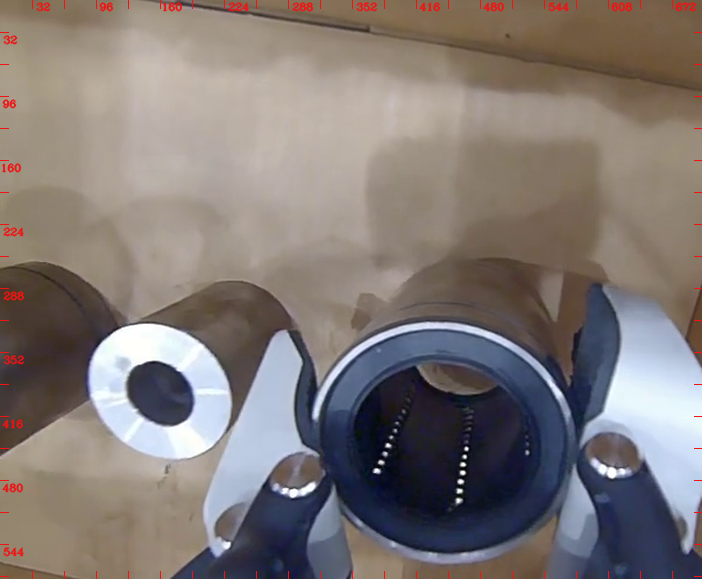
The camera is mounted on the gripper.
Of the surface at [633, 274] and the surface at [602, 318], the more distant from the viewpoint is the surface at [633, 274].
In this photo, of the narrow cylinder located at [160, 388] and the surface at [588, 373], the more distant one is the narrow cylinder located at [160, 388].
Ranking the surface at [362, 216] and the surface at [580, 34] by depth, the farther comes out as the surface at [362, 216].
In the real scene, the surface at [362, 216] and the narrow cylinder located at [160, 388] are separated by eight centimetres, point to point.
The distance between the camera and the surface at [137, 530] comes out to twenty-three centimetres.
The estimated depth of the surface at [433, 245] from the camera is seventeen centimetres.
